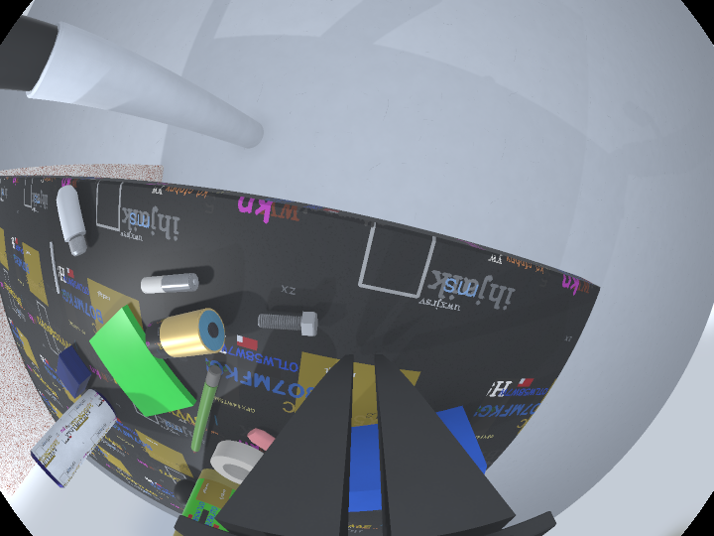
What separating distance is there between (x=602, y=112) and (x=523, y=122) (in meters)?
0.501

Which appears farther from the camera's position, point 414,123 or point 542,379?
point 414,123

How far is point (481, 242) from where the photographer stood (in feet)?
2.543

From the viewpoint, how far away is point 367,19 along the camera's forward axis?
56.7 centimetres

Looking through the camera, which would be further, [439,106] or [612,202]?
[612,202]

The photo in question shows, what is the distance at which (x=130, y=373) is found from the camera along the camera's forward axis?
0.154 metres

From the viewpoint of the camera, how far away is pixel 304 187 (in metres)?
0.733

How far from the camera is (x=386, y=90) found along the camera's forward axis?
2.122 feet

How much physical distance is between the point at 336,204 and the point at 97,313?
664mm

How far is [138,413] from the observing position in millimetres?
180

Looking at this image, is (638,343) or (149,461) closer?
(149,461)

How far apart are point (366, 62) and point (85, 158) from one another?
1.293 m

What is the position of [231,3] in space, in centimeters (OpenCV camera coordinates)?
(-45.8, -96.4, 52.0)

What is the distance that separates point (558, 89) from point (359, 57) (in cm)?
74.0

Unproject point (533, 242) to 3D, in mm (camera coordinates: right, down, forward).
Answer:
(616, -89, 771)

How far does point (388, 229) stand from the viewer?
0.414ft

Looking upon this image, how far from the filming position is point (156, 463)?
8.49 inches
